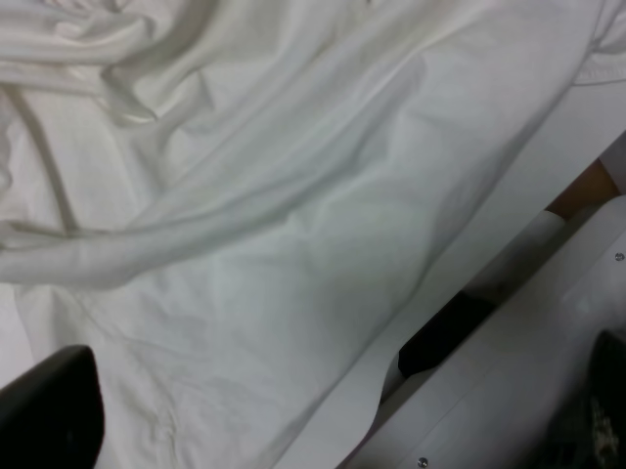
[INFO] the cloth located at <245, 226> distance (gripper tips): 21 cm
